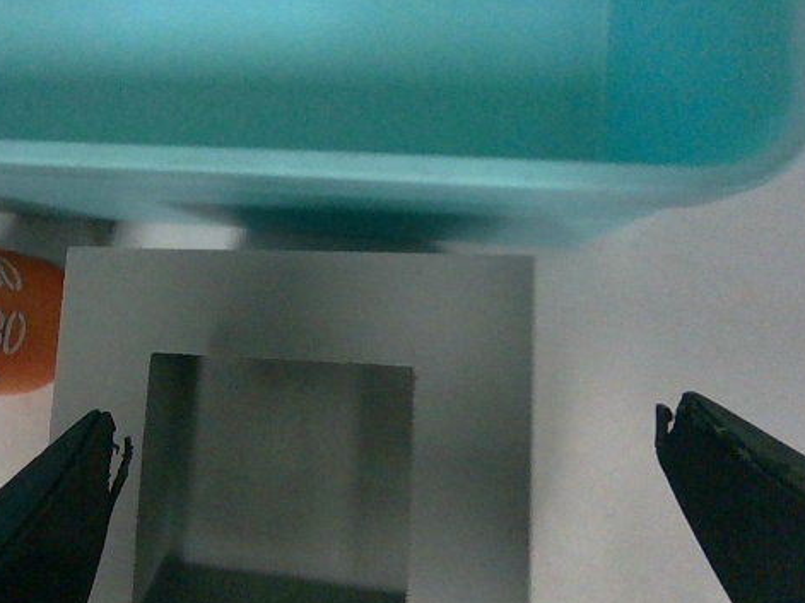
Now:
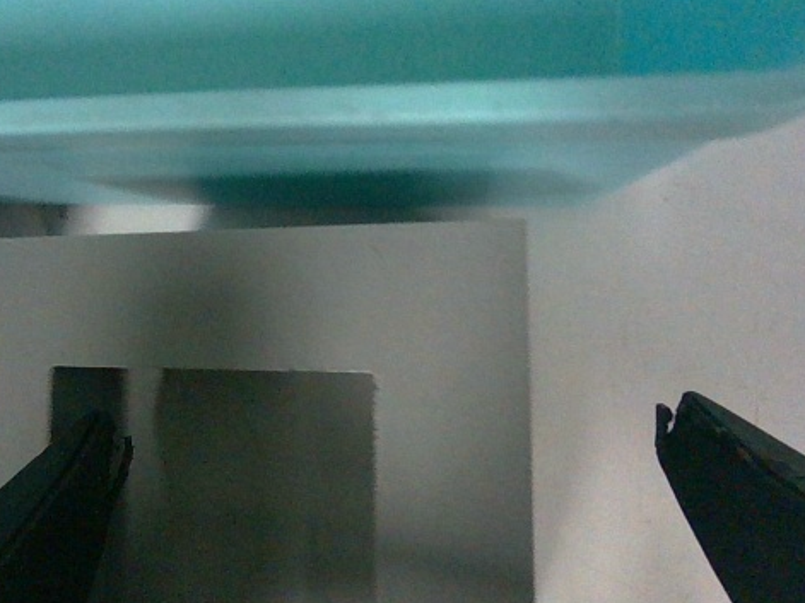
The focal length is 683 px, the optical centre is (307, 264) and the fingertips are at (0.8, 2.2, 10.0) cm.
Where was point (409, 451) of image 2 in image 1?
[440, 428]
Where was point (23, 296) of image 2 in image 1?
[125, 295]
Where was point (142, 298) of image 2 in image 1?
[228, 301]
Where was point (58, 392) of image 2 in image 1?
[153, 372]
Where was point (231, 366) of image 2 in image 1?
[301, 357]
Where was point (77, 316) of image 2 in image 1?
[173, 314]
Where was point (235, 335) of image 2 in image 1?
[305, 334]
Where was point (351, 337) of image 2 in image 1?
[397, 339]
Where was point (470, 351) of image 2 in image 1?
[489, 354]
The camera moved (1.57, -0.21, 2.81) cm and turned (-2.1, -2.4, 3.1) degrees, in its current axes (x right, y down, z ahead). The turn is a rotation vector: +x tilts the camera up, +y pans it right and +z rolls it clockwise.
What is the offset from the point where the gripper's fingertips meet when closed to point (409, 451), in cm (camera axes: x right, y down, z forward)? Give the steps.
In image 1: (440, 428)
Lens distortion: small
Without the rotation = (440, 428) rotated by (2.1, 2.4, -3.1) degrees = (477, 395)
Disparity in x = 477 - 409 = 68 px
Pixels from centre = 477 - 307 = 170 px
Depth = (focal length * move right - pixels from centre * move ahead) / disparity = (683 * 1.57 - 170 * 2.81) / 68 = (1072.31 - 477.7) / 68 = 594.61 / 68 = 8.7 cm
Right of the camera = (x - centre x) * depth / focal length = (409 - 307) * 8.7 / 683 = 1.3 cm
Down from the camera = (y - centre y) * depth / focal length = (451 - 264) * 8.7 / 683 = 2.4 cm
Offset = (right, down, depth) - fingertips = (1.3, 2.4, 8.7) - (0.8, 2.2, 10.0) = (0.5, 0.2, -1.3) cm
Between the fingers? yes
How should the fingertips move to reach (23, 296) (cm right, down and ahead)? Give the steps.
In image 1: (125, 295)
Lens distortion: small
Without the rotation = (125, 295) rotated by (2.1, 2.4, -3.1) degrees = (157, 279)
Disparity in x = 157 - 23 = 134 px
Pixels from centre = 157 - 307 = -150 px
Depth = (focal length * move right - pixels from centre * move ahead) / disparity = (683 * 1.57 - (-150) * 2.81) / 134 = (1072.31 - (-421.5)) / 134 = 1493.81 / 134 = 11.1 cm
Right of the camera = (x - centre x) * depth / focal length = (23 - 307) * 11.1 / 683 = -4.6 cm
Down from the camera = (y - centre y) * depth / focal length = (296 - 264) * 11.1 / 683 = 0.5 cm
Offset = (right, down, depth) - fingertips = (-4.6, 0.5, 11.1) - (0.8, 2.2, 10.0) = (-5.4, -1.7, 1.1) cm
Between the fingers? no
